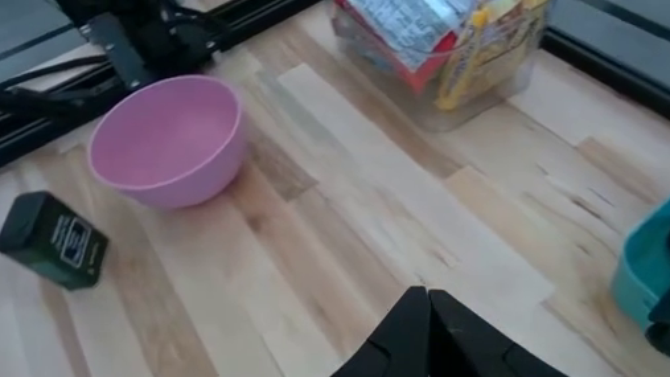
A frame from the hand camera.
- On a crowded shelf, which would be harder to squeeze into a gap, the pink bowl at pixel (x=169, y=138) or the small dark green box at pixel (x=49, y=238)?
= the pink bowl
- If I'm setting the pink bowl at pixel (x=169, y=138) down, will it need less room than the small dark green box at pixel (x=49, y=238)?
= no
